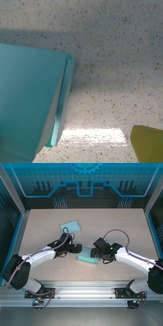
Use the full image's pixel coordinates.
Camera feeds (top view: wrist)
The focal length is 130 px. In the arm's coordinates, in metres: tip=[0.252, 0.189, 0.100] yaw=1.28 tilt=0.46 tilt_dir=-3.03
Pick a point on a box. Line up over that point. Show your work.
Box: at (11, 95)
Where the gripper would land: (76, 105)
Gap right in the picture ≈ -0.050 m
Gap up in the picture ≈ 0.024 m
Picture right, in the arm's axes = (cos(yaw), sin(yaw)) = (cos(1.28), sin(1.28)) = (0.287, 0.958)
Picture up, in the arm's axes = (-sin(yaw), cos(yaw)) = (-0.958, 0.287)
Move = gap right · picture right + gap up · picture up = -0.050 · (0.287, 0.958) + 0.024 · (-0.958, 0.287) = (-0.037, -0.041) m
Goal = tip + move = (0.252, 0.189) + (-0.037, -0.041) = (0.215, 0.148) m
Distance to move = √((-0.037)² + (-0.041)²) = 0.055 m
Lined up already (within 0.02 m)? 0.055 ≥ 0.02, so no
